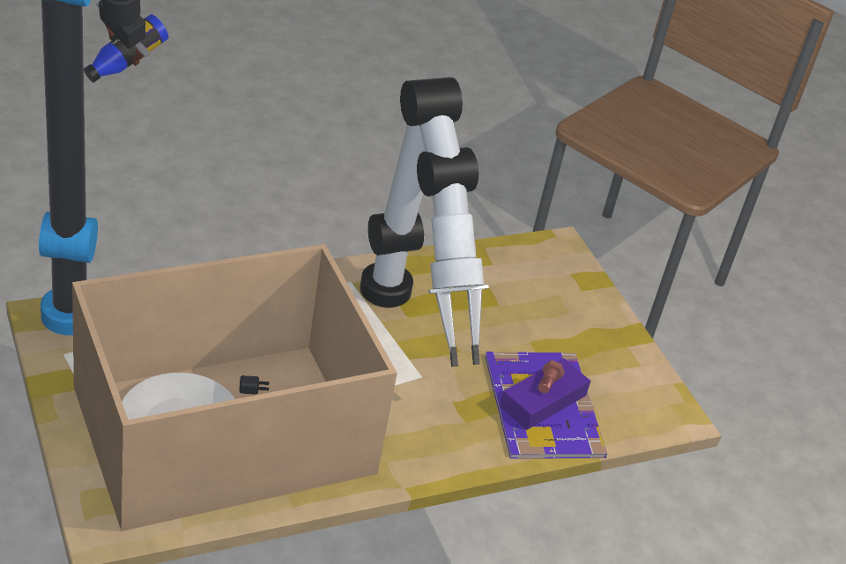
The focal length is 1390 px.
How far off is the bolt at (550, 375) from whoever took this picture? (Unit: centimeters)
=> 228 cm
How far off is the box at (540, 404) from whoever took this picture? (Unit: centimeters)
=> 226 cm
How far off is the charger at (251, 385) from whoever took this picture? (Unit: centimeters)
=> 223 cm
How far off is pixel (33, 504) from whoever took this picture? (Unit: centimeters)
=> 288 cm
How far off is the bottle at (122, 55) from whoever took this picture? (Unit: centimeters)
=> 246 cm
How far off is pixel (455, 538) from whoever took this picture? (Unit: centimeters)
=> 298 cm
